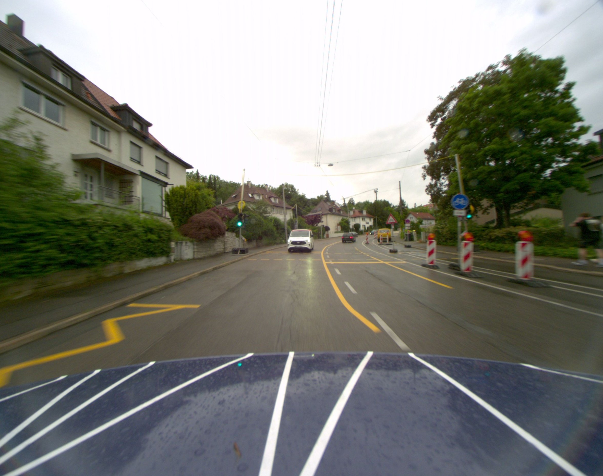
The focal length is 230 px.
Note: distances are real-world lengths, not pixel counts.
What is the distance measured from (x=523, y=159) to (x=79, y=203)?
19.5m

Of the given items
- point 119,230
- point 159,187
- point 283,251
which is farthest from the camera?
point 283,251

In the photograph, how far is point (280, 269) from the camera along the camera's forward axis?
10841mm

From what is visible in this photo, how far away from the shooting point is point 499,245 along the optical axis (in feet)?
47.3

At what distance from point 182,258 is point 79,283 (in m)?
6.09

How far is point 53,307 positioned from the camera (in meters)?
4.93

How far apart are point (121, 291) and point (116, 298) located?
75 cm

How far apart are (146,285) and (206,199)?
21.3m

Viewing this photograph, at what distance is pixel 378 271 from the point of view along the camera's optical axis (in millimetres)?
10111

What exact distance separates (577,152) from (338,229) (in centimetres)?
5894

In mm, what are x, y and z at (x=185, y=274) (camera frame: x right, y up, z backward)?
(-4464, -1407, -8689)

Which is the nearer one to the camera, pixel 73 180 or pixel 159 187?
pixel 73 180

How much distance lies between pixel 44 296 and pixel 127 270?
9.26 ft

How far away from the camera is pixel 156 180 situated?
15443 mm

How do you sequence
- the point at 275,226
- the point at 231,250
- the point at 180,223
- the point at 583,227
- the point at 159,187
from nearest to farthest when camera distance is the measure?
1. the point at 583,227
2. the point at 180,223
3. the point at 159,187
4. the point at 231,250
5. the point at 275,226

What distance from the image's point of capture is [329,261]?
544 inches

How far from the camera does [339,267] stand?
11230 millimetres

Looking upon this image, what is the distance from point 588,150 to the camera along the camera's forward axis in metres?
12.5

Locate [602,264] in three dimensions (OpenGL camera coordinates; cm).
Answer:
(994, -89, -815)

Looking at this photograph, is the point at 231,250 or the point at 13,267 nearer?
the point at 13,267

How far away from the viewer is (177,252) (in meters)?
12.7

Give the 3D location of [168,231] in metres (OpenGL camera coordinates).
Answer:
(-6.37, 0.31, -10.80)

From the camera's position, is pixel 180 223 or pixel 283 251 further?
pixel 283 251
